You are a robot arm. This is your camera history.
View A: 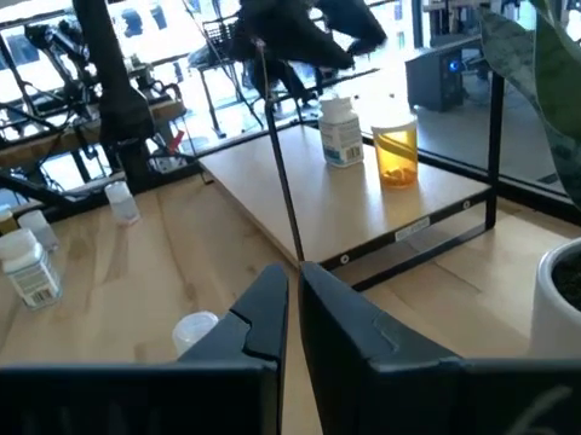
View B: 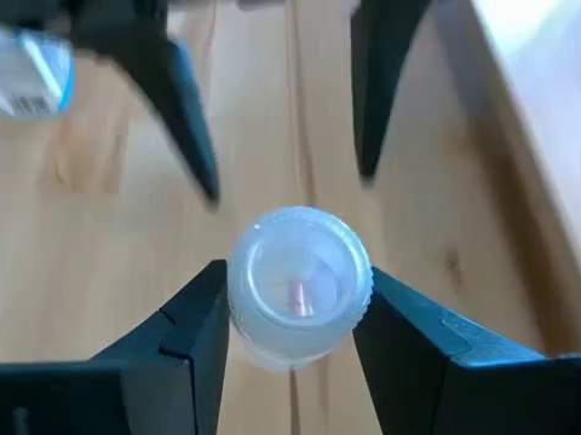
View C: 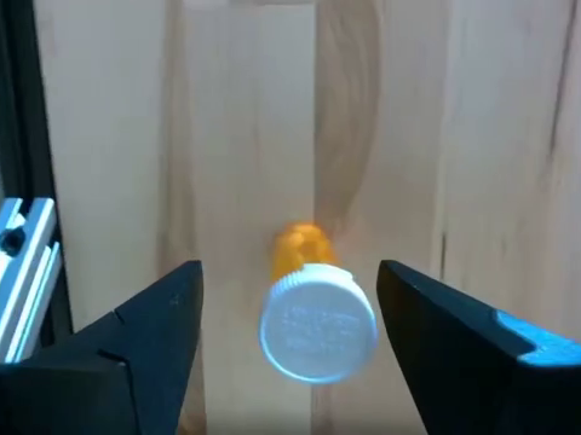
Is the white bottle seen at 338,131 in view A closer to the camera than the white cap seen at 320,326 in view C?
no
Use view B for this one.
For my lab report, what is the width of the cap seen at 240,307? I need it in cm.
3.3 cm
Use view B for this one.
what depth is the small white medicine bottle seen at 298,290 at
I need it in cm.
8.4 cm
